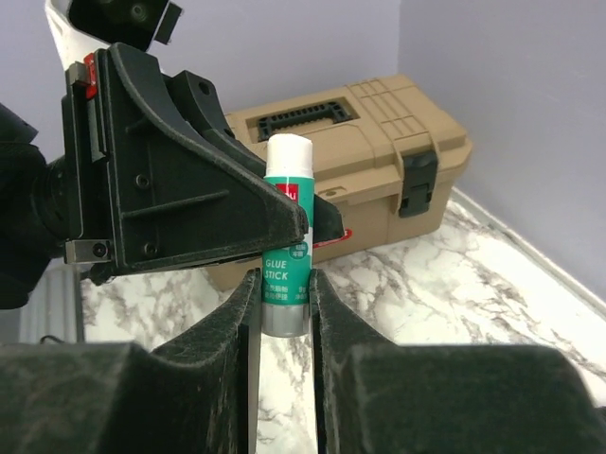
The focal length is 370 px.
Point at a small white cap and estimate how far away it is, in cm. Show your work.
Pixel: (289, 150)
Edges: (267, 154), (312, 155)
Apparent size = √((312 - 267)² + (155 - 154)²) = 45 px
Physical size ≈ 1.7 cm
Depth = focal length · physical size / apparent size = 370 · 1.7 / 45 = 14.0 cm
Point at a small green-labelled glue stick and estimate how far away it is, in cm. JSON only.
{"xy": [287, 267], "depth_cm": 13.6}
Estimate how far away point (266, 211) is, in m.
0.133
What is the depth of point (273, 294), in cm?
13.8
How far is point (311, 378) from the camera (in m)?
0.521
